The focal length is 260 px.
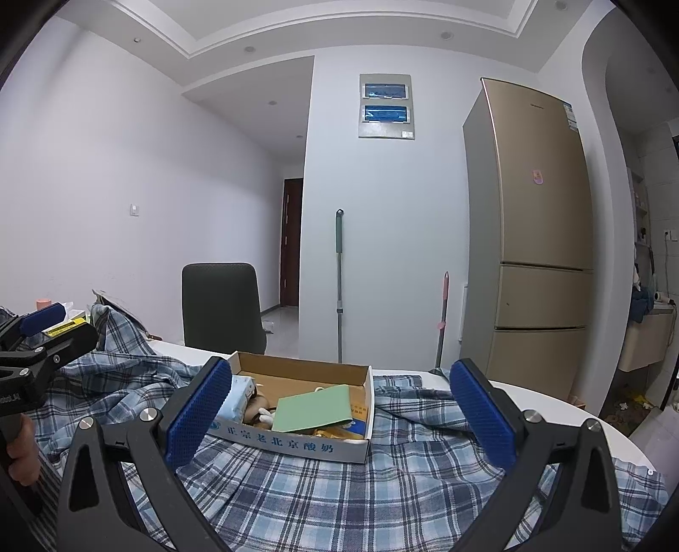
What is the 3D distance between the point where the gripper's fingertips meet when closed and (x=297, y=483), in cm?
19.0

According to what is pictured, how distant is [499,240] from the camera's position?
854 mm

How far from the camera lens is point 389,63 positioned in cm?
124.8

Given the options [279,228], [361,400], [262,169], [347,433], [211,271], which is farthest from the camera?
[279,228]

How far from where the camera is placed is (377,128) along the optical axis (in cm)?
133.0

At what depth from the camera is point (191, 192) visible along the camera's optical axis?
2.073 meters

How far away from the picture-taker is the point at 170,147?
165.8 centimetres

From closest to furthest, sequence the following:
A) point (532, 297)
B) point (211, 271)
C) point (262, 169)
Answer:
1. point (532, 297)
2. point (211, 271)
3. point (262, 169)

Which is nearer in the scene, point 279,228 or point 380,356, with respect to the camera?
point 380,356

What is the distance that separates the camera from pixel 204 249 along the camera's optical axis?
2.408 m

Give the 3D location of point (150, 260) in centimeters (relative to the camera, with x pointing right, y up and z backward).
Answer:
(-149.1, 18.0, -167.3)

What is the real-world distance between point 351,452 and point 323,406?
0.069 meters

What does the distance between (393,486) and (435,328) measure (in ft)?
4.208

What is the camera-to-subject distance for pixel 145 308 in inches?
64.65

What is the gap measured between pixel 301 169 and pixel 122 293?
11.513 ft

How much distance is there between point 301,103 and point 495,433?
281.9 cm

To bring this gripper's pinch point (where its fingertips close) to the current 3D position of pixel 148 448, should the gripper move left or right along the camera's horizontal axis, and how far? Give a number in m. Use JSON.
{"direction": "left", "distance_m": 0.054}

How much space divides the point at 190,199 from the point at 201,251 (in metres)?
0.537

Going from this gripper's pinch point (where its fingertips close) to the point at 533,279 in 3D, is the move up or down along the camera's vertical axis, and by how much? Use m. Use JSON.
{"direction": "up", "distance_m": 0.054}

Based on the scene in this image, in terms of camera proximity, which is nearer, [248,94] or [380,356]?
[380,356]

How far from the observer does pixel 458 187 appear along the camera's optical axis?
1281mm

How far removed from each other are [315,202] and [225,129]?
1.948 metres

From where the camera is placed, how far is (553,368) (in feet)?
2.652

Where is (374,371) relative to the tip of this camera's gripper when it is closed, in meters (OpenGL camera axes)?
(0.073, -0.140, -0.371)

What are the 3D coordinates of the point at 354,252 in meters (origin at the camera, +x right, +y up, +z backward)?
(0.089, 0.175, -1.435)

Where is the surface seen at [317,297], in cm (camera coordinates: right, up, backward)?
(-11.7, -7.7, -149.6)

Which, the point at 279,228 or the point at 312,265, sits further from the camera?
the point at 279,228
